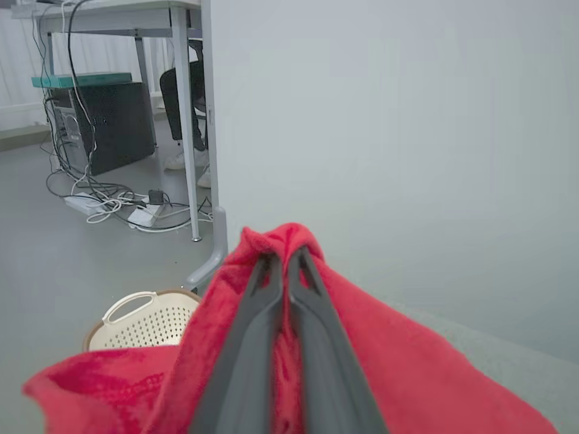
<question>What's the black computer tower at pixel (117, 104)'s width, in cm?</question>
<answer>I'd put it at 54.6 cm.</answer>
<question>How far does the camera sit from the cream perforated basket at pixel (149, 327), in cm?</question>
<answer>Roughly 68.2 cm.</answer>
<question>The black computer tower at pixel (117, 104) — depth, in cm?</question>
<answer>That's 165.1 cm.</answer>
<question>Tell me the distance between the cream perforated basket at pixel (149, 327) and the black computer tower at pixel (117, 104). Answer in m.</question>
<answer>1.502 m</answer>
